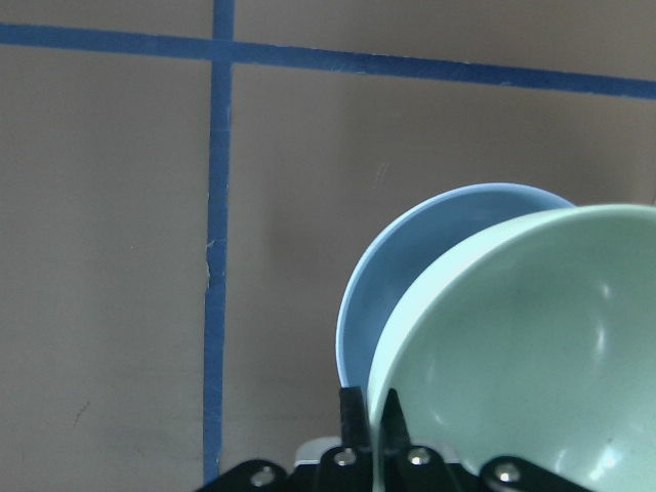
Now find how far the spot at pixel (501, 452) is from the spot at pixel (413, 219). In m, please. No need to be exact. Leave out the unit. 0.10
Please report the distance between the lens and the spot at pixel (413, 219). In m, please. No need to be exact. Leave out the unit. 0.21
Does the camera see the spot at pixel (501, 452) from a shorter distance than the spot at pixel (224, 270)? yes
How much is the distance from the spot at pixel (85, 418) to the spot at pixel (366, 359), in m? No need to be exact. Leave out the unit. 0.16
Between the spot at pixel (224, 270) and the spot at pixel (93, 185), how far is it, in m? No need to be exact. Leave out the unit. 0.08
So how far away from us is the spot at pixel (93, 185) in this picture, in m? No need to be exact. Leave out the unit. 0.24
